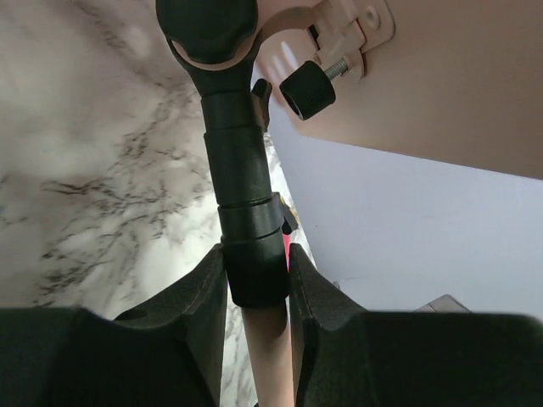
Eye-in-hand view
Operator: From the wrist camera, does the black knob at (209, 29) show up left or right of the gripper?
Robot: left
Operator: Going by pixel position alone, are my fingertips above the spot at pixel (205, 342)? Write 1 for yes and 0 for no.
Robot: 1
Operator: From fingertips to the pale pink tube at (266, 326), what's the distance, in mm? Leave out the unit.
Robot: 33
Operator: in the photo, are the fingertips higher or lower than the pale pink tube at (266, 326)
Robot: higher
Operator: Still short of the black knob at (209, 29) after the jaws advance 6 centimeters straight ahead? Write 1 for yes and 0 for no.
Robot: 0
